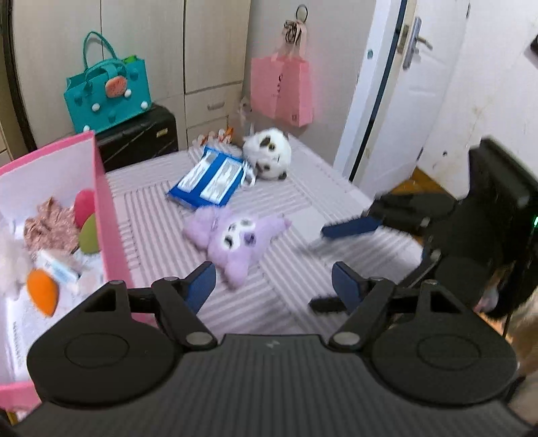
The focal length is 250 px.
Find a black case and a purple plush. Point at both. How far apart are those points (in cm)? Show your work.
Black case: pixel (148, 135), depth ≈ 76.7 cm
Purple plush: pixel (234, 240), depth ≈ 25.3 cm
Offset across the image ≈ 47.7 cm
Depth offset = 76.7 − 25.3 = 51.4 cm
Straight-line distance = √(offset across the image² + depth offset²) = √(47.7² + 51.4²) = 70.1 cm
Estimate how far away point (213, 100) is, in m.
1.13
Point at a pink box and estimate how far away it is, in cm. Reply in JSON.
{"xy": [68, 166], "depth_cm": 24.8}
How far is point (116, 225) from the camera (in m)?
0.26
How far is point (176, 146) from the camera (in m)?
0.89
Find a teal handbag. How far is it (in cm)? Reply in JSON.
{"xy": [111, 91], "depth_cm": 59.2}
